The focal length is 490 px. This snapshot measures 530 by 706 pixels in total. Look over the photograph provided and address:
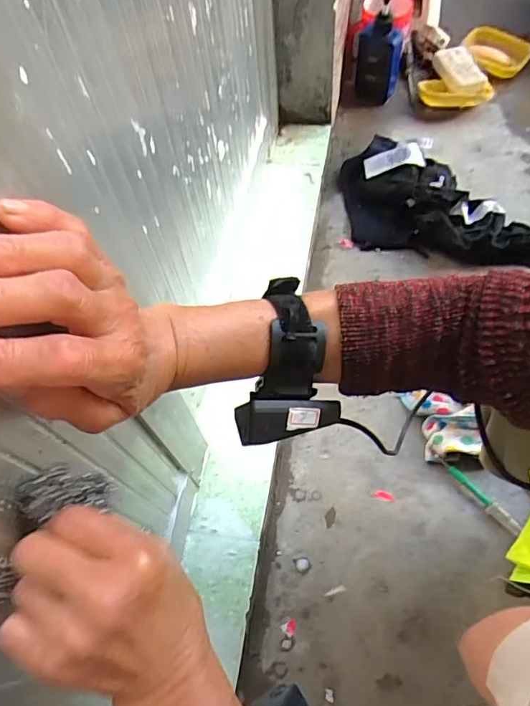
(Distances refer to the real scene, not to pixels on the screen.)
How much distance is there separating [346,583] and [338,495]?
107 mm

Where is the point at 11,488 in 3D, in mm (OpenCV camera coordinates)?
(-125, 70, 241)

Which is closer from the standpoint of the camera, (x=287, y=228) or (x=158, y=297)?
(x=158, y=297)

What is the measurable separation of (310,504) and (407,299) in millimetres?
363

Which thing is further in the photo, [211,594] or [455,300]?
[211,594]

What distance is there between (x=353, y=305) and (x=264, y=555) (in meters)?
0.381

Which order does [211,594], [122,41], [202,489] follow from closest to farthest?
[122,41], [211,594], [202,489]

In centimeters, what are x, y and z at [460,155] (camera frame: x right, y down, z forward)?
(33.6, -32.2, 88.6)

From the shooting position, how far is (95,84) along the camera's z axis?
335mm

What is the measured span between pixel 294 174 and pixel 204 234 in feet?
1.028

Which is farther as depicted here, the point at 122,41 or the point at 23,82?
the point at 122,41

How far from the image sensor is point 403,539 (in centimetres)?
57.5

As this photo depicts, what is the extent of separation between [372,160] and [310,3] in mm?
216

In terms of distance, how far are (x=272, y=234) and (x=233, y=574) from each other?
0.583 metres

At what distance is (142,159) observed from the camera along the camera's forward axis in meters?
0.414

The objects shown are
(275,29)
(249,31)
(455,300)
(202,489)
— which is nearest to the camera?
(455,300)

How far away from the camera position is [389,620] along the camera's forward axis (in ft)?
1.740

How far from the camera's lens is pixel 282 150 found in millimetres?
860

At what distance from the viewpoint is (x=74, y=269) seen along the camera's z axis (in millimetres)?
212

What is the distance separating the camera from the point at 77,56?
1.034 feet

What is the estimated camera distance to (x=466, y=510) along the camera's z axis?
1.927 feet

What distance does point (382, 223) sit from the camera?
792 mm

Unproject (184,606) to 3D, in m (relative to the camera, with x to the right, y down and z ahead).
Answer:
(-0.042, 0.136, 0.246)
